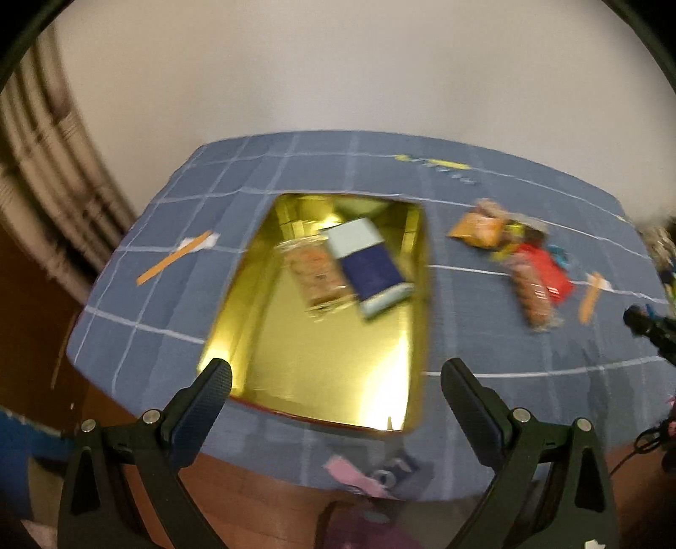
Tell me how far into the scene the spot at pixel x=328, y=185 sits, measured from the camera. Use centimeters. Round it.
=> 38 centimetres
I need the actual distance from the spot at pixel x=279, y=277 to the spot at pixel x=406, y=502, not the on-screen one. Use centimeters. Round it.
=> 27 centimetres
depth of the spot at pixel x=355, y=270
Use centimeters. Round it.
=> 27 centimetres
Guess how far the spot at pixel x=434, y=147 is from the lens. Use centimeters. Round it.
=> 45 centimetres
I need to know which is nearer the camera, the spot at pixel x=406, y=502 or the spot at pixel x=419, y=243.
=> The spot at pixel x=406, y=502
